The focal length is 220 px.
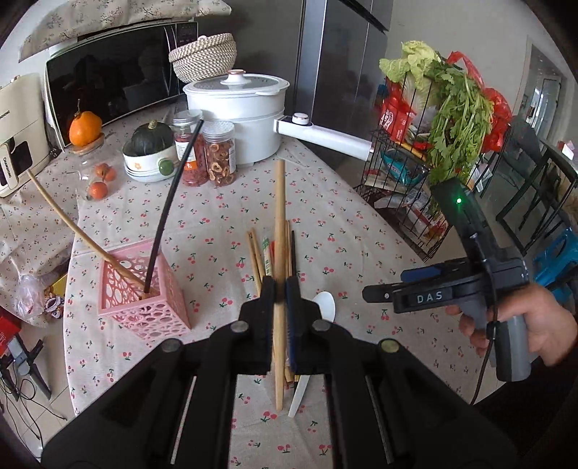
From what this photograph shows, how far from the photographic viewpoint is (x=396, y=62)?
29.3 cm

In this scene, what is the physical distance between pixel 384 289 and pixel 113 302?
0.898 ft

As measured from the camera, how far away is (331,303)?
0.870ft

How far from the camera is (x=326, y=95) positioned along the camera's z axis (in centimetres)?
61.8

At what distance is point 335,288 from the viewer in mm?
293

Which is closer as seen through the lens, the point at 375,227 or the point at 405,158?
the point at 375,227

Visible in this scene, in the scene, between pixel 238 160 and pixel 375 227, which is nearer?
pixel 375 227

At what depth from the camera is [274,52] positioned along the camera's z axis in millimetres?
536

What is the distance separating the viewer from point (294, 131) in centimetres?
42.5

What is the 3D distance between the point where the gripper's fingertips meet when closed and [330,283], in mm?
187

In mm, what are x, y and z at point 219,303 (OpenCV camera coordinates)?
(-76, 99, 266)

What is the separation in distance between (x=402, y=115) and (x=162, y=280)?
0.522 m

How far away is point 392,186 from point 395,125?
16.0 centimetres

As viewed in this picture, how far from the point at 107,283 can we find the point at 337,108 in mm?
865

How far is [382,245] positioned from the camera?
0.346 metres

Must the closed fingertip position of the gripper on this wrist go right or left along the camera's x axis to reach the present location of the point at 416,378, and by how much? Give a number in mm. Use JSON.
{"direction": "right", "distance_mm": 41}

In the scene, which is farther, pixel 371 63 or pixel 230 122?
pixel 371 63

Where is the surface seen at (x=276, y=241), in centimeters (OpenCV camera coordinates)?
(-0.2, 1.0, 14.4)

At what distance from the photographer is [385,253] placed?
0.335 m

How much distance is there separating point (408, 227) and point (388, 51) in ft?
7.923

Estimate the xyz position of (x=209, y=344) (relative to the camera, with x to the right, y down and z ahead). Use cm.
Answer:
(-2.3, 3.8, 6.3)

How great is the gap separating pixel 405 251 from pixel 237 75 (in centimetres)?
48.2

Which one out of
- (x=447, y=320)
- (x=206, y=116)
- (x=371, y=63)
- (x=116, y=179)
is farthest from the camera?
(x=371, y=63)

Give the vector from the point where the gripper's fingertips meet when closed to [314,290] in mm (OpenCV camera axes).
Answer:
(48, 51, 160)

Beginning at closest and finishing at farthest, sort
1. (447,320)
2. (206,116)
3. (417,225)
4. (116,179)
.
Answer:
(447,320), (206,116), (116,179), (417,225)

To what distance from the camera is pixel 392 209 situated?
0.539 m

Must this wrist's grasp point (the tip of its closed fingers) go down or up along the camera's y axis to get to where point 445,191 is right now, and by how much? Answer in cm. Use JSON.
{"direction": "up", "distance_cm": 6.5}
